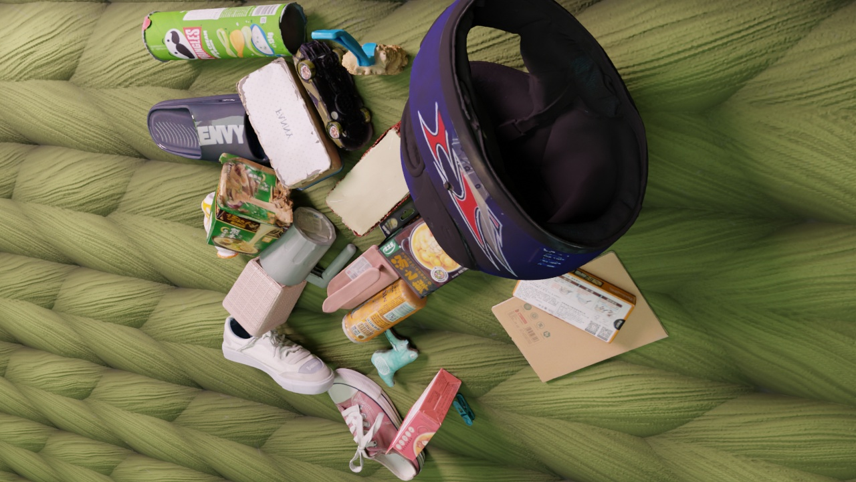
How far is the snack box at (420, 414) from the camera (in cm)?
100.4
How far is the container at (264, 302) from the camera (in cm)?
102.4
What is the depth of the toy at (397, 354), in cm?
102.9
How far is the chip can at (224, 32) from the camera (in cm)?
86.1
